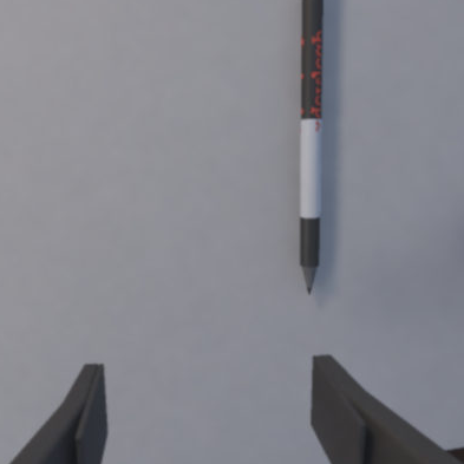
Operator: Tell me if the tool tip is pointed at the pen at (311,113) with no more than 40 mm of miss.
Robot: No
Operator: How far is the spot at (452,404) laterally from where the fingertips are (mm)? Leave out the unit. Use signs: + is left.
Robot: -128
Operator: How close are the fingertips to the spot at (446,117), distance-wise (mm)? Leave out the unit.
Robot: 157
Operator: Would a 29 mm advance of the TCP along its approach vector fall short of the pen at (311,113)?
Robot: Yes
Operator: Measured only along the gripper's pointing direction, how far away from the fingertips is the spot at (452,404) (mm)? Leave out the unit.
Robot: 71
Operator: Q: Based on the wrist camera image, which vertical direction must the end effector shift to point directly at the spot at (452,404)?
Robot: down
